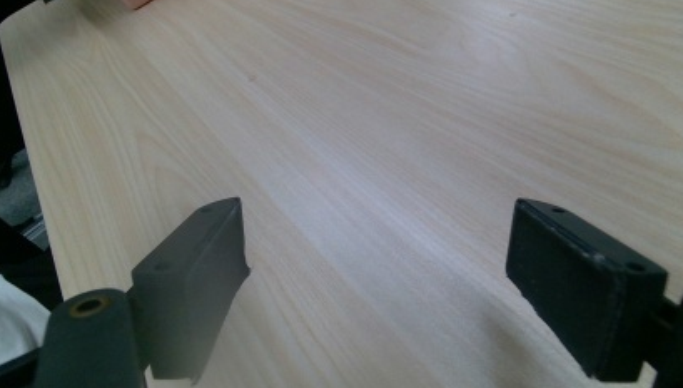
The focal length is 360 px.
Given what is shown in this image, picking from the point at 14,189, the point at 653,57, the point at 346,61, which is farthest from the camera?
the point at 14,189

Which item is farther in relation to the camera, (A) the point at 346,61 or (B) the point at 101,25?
(B) the point at 101,25

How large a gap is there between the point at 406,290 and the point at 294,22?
213 millimetres

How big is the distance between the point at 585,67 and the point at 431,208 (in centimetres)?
10.6

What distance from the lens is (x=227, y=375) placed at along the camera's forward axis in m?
0.139

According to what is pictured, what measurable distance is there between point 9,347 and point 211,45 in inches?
9.29

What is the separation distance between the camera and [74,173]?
237 millimetres

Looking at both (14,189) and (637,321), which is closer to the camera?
(637,321)

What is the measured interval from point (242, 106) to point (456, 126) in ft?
0.428

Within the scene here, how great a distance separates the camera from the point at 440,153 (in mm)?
170

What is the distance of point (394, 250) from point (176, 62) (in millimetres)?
232

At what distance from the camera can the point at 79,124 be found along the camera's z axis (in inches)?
10.51

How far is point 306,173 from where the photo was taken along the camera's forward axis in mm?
185

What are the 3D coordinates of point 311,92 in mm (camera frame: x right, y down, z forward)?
(-18, -60, 218)

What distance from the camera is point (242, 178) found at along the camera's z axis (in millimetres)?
194

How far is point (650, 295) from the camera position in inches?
2.49

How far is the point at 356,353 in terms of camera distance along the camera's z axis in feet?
0.433

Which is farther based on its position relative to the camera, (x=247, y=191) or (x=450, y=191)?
(x=247, y=191)

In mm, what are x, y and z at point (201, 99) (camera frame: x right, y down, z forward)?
(-94, -63, 243)

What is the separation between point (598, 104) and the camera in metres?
0.162

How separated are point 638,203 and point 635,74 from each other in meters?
0.070

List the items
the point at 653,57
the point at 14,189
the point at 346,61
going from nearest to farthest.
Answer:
the point at 653,57
the point at 346,61
the point at 14,189

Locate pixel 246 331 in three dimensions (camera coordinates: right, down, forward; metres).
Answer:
(-0.039, 0.056, 0.147)
